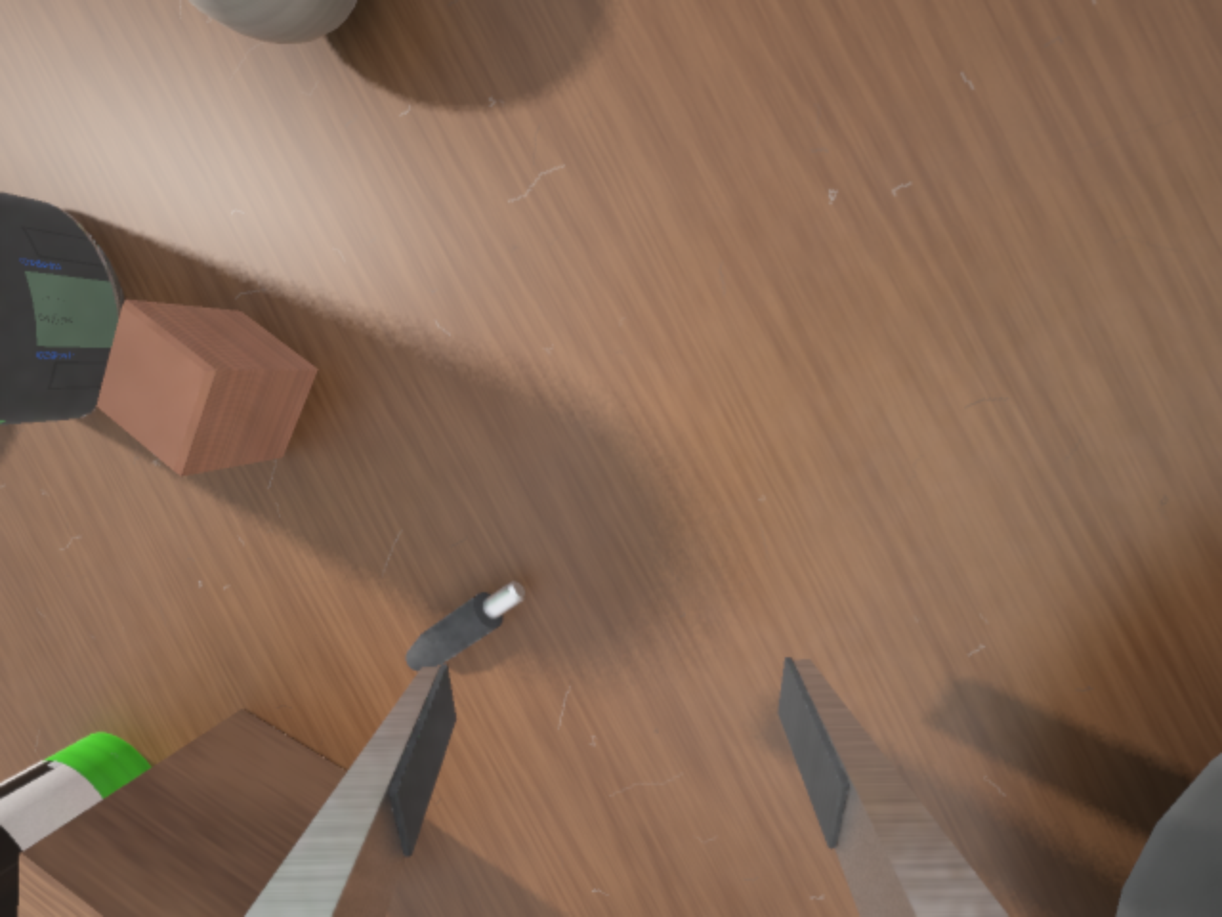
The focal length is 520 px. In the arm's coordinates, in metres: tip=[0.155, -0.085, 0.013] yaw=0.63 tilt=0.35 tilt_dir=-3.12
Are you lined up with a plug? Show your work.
Plug: at (463, 627)
Going straight down, the gripper lands at: (652, 612)
Gap right in the picture ≈ -0.045 m
Gap up in the picture ≈ -0.004 m
Picture right, in the arm's axes = (cos(yaw), sin(yaw)) = (cos(0.63), sin(0.63)) = (0.808, 0.589)
Picture up, in the arm's axes = (-sin(yaw), cos(yaw)) = (-0.589, 0.808)
Move = gap right × picture right + gap up × picture up = -0.045 × (0.808, 0.589) + (-0.004) × (-0.589, 0.808) = (-0.034, -0.030) m
Target = tip + move = (0.155, -0.085) + (-0.034, -0.030) = (0.121, -0.115) m
Distance to move = √((-0.034)² + (-0.030)²) = 0.045 m
Lined up (within 0.02 m)? 0.045 ≥ 0.02, so no
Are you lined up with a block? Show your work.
Block: at (203, 386)
Going straight down, the gripper lands at: (652, 612)
Gap right in the picture ≈ -0.094 m
Gap up in the picture ≈ 0.056 m
Picture right, in the arm's axes = (cos(yaw), sin(yaw)) = (cos(0.63), sin(0.63)) = (0.808, 0.589)
Picture up, in the arm's axes = (-sin(yaw), cos(yaw)) = (-0.589, 0.808)
Move = gap right × picture right + gap up × picture up = -0.094 × (0.808, 0.589) + 0.056 × (-0.589, 0.808) = (-0.109, -0.010) m
Target = tip + move = (0.155, -0.085) + (-0.109, -0.010) = (0.046, -0.095) m
Distance to move = √((-0.109)² + (-0.010)²) = 0.109 m
Lined up (within 0.02 m)? 0.109 ≥ 0.02, so no
